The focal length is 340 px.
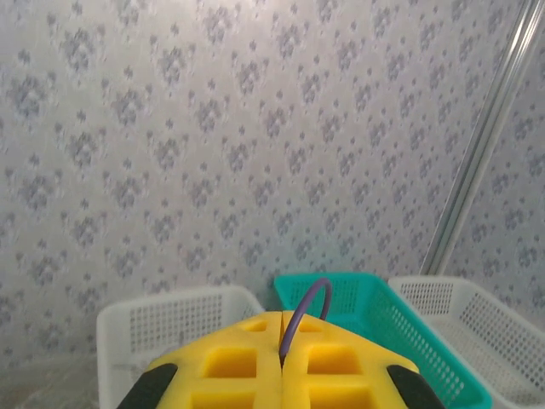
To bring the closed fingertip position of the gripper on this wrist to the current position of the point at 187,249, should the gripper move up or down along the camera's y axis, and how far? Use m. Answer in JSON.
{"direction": "down", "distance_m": 0.044}

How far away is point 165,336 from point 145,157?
32.3 cm

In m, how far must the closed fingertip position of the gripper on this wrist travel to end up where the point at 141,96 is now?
0.464

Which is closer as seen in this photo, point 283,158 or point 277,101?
point 277,101

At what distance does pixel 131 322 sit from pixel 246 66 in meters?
0.460

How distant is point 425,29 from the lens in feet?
2.053

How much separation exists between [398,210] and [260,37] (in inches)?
19.86

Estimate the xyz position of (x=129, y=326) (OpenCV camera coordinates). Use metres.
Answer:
(-0.248, 0.206, 0.561)

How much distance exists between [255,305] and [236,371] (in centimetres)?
55.4

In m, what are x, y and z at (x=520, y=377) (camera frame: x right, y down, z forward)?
(0.502, 0.356, 0.681)

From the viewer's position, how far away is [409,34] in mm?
615

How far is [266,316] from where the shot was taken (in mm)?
87

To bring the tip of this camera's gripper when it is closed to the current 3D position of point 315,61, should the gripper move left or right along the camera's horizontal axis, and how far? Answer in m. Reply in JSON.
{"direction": "right", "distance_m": 0.064}

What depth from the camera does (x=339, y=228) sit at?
0.736 m

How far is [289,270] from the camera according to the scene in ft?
2.374

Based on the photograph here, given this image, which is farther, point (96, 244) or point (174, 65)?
point (96, 244)

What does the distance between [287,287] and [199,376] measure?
0.661 metres

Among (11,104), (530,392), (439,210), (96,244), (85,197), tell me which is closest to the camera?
(11,104)

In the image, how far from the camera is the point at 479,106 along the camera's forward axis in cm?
77.2

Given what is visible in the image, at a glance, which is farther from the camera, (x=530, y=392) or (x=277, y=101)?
(x=530, y=392)

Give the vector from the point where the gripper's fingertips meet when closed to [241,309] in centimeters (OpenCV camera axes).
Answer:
(-6.8, 16.3, 53.8)

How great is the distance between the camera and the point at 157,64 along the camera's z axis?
463mm

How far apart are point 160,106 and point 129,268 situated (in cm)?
27.6

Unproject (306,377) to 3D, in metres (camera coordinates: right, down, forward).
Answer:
(0.006, 0.032, 0.061)

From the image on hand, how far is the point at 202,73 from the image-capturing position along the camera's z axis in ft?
1.618

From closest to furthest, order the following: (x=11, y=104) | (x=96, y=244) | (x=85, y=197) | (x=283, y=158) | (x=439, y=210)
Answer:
(x=11, y=104) → (x=85, y=197) → (x=96, y=244) → (x=283, y=158) → (x=439, y=210)

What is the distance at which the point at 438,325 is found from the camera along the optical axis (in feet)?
2.654
